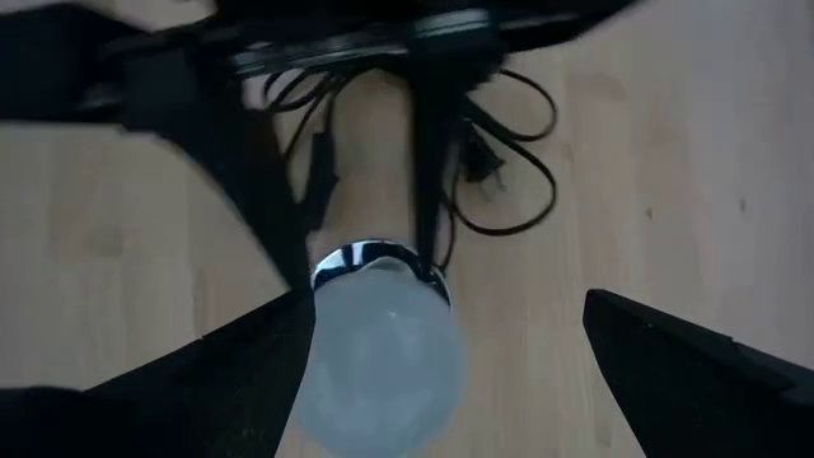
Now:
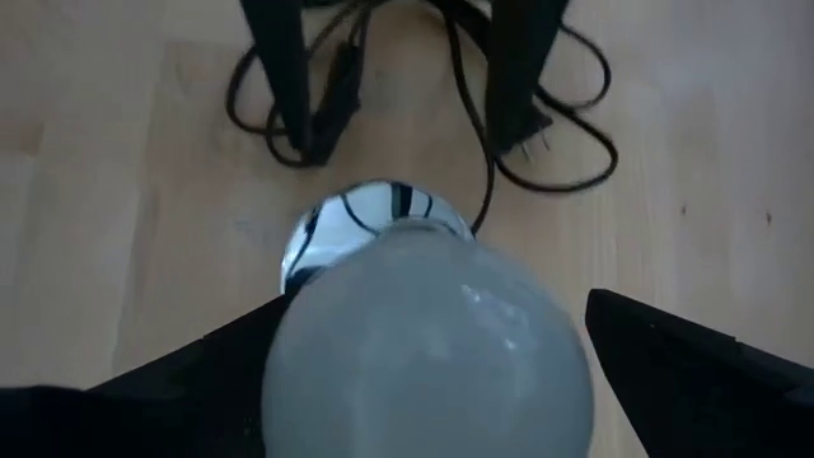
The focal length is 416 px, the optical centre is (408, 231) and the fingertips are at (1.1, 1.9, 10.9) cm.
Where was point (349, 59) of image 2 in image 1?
[324, 143]
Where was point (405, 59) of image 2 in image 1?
[375, 125]
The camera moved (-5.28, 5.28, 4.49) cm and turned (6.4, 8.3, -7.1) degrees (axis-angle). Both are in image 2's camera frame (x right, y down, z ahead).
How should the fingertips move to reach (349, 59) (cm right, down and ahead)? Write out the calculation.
Match in image 1: (324, 143)
Lens distortion: small
With the camera's turn undone = (324, 143) rotated by (-6.4, -8.3, 7.1) degrees = (270, 175)
Disparity in y = 175 - 59 = 116 px
Pixels from centre = 175 - 231 = -56 px
Depth = (focal length * move down - pixels from centre * move ahead) / disparity = (416 * 5.28 - (-56) * 4.49) / 116 = (2196.48 - (-251.44)) / 116 = 2447.92 / 116 = 21.1 cm
Right of the camera = (x - centre x) * depth / focal length = (349 - 408) * 21.1 / 416 = -3.0 cm
Down from the camera = (y - centre y) * depth / focal length = (59 - 231) * 21.1 / 416 = -8.7 cm
Offset = (right, down, depth) - fingertips = (-3.0, -8.7, 21.1) - (1.1, 1.9, 10.9) = (-4.1, -10.6, 10.2) cm
Would the fingertips close on that exact spot? no
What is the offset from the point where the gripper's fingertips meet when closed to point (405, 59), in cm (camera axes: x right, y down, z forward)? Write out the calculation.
Match in image 1: (375, 125)
Lens distortion: small
With the camera's turn undone = (375, 125) rotated by (-6.4, -8.3, 7.1) degrees = (325, 165)
Disparity in y = 165 - 59 = 106 px
Pixels from centre = 165 - 231 = -66 px
Depth = (focal length * move down - pixels from centre * move ahead) / disparity = (416 * 5.28 - (-66) * 4.49) / 106 = (2196.48 - (-296.34)) / 106 = 2492.82 / 106 = 23.5 cm
Right of the camera = (x - centre x) * depth / focal length = (405 - 408) * 23.5 / 416 = -0.2 cm
Down from the camera = (y - centre y) * depth / focal length = (59 - 231) * 23.5 / 416 = -9.7 cm
Offset = (right, down, depth) - fingertips = (-0.2, -9.7, 23.5) - (1.1, 1.9, 10.9) = (-1.3, -11.6, 12.6) cm
Would the fingertips close on that exact spot? no
